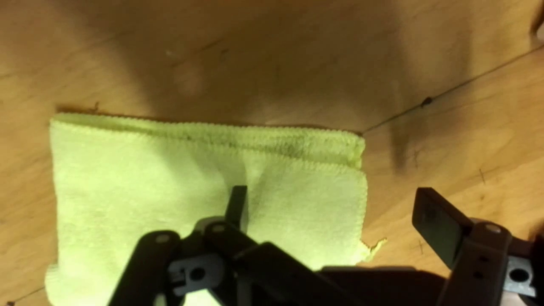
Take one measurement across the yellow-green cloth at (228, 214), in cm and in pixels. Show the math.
Actual span ~ 16.7 cm
Edge pixels: (57, 209), (362, 218)
Span in pixels = sqrt((362 - 57)**2 + (218 - 209)**2) = 305 px
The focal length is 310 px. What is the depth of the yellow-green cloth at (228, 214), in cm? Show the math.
Depth = focal length * actual span / span in pixels = 310 * 16.7 / 305 = 17.0 cm
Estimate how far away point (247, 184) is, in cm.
16.7
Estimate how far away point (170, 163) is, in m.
0.161
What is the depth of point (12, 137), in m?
0.149
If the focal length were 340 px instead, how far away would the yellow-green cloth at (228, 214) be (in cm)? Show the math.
Depth = focal length * actual span / span in pixels = 340 * 16.7 / 305 = 18.6 cm
